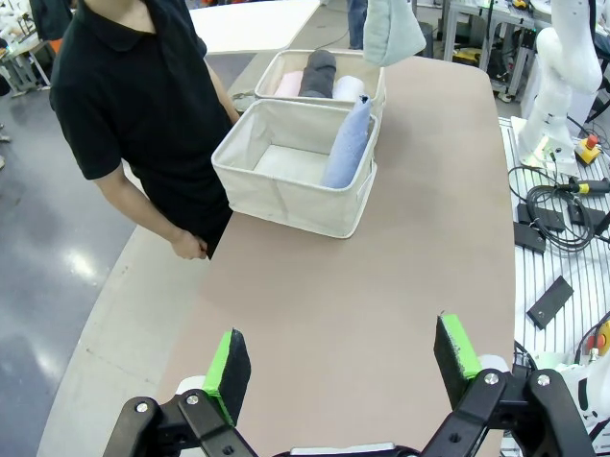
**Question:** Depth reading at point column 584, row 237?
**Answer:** 75.1 centimetres

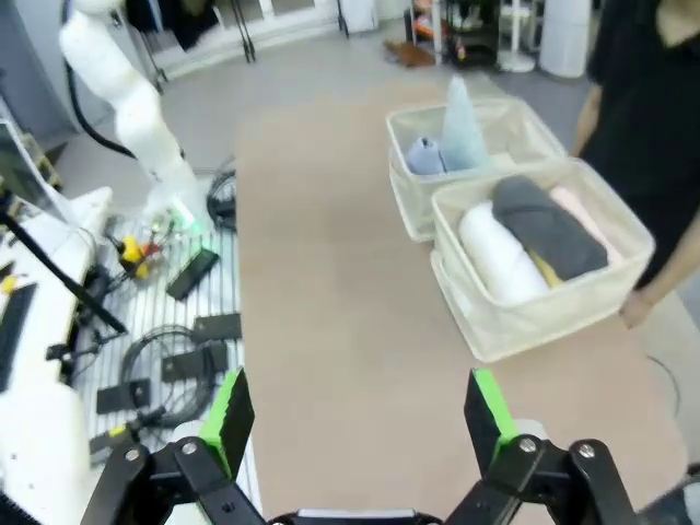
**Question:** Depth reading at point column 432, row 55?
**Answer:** 308.6 centimetres

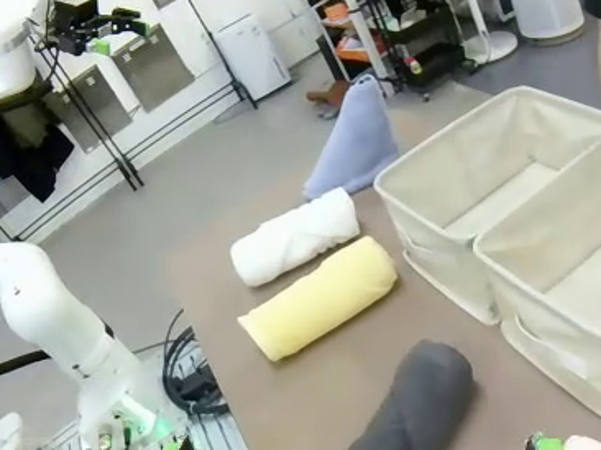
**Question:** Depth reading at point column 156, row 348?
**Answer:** 119.5 centimetres

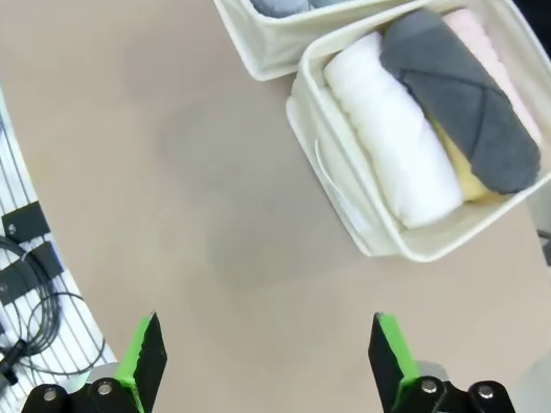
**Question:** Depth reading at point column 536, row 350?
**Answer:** 46.7 centimetres

